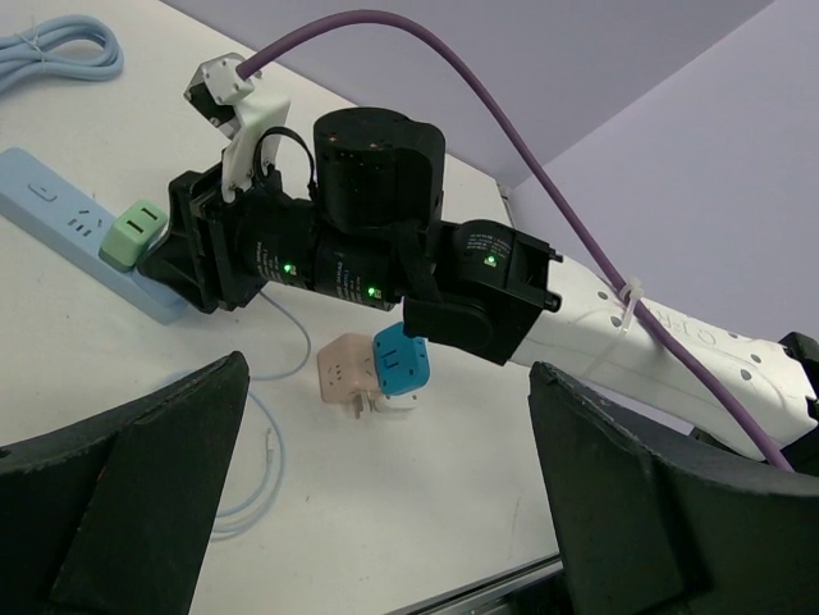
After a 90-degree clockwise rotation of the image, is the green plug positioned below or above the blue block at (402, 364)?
Above.
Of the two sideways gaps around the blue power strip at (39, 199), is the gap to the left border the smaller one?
Yes.
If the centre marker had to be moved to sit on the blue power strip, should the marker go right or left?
Left.
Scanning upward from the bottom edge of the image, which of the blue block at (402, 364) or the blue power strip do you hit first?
The blue block.
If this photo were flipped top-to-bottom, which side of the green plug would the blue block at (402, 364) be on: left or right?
Right.
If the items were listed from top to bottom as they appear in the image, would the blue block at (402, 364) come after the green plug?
Yes.
